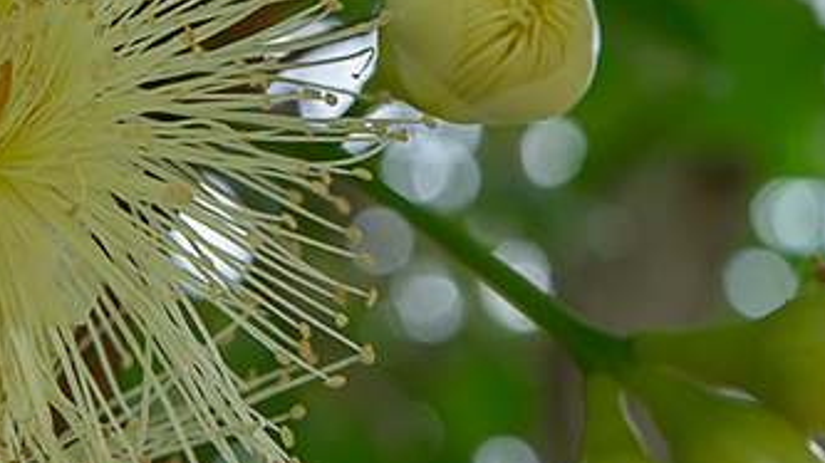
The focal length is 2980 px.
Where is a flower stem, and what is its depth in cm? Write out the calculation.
Pixel: (511, 285)
Edges: (367, 179), (623, 367)
Size in the image = √((623 - 367)² + (367 - 179)²) = 318 px
Physical size ≈ 2.7 cm
Depth = focal length · physical size / size in the image = 2980 · 2.7 / 318 = 25.3 cm
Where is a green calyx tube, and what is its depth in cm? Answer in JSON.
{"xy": [803, 360], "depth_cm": 24.8}
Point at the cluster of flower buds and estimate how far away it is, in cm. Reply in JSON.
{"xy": [724, 449], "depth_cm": 24.9}
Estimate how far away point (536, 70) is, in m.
0.239
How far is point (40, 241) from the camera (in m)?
0.243
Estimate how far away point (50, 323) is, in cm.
24.2
